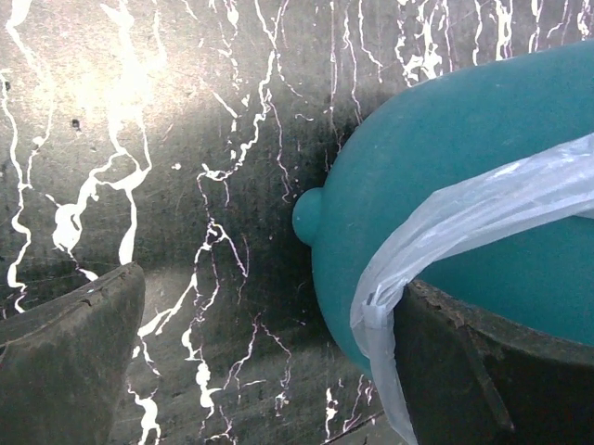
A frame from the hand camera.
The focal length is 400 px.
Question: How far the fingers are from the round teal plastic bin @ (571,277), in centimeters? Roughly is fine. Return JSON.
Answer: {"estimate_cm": 10}

